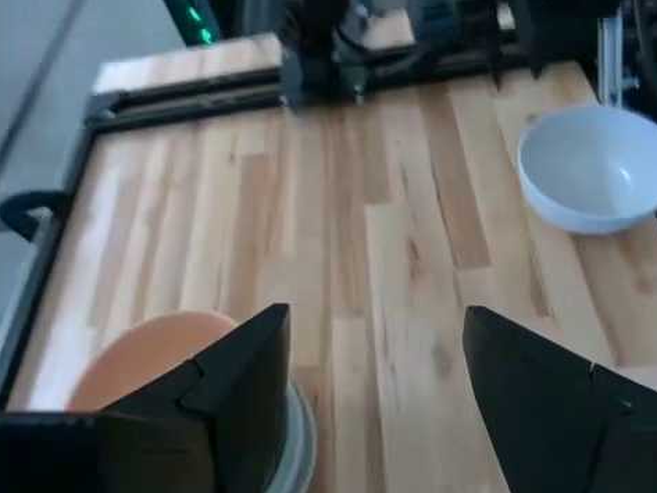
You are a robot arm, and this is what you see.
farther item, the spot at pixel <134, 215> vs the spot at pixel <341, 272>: the spot at pixel <134, 215>
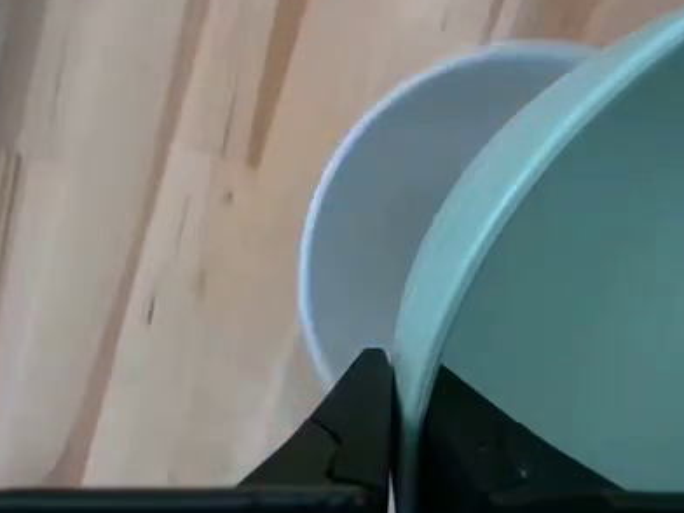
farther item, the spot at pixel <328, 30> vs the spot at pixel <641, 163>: the spot at pixel <328, 30>
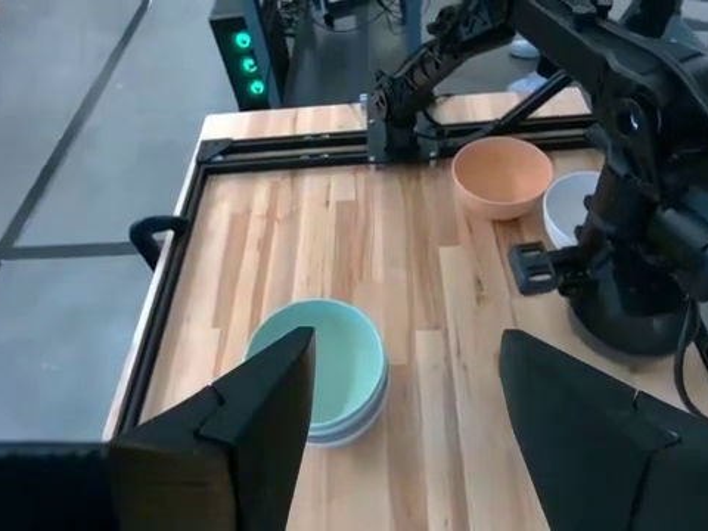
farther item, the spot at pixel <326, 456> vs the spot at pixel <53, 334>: the spot at pixel <53, 334>
